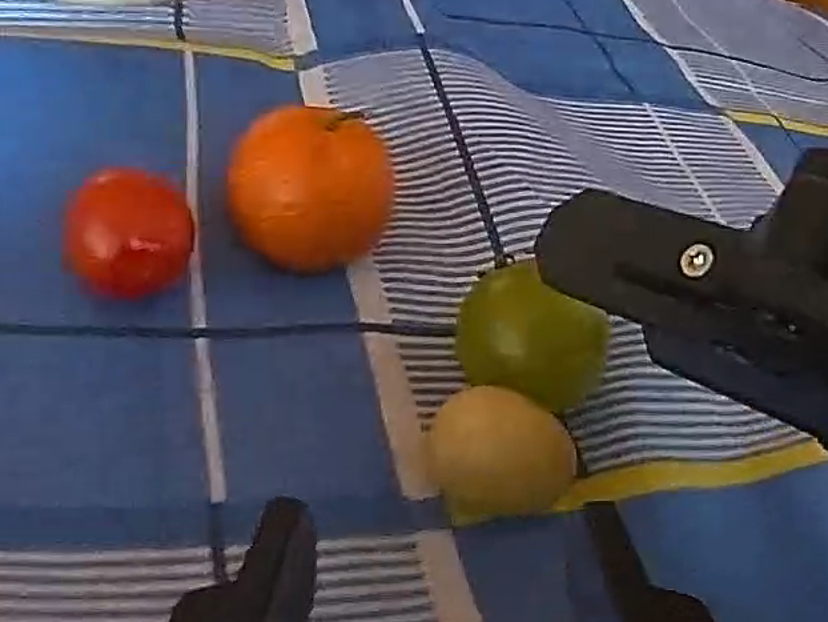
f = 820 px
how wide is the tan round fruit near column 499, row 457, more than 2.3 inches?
no
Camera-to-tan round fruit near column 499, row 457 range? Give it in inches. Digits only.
5.8
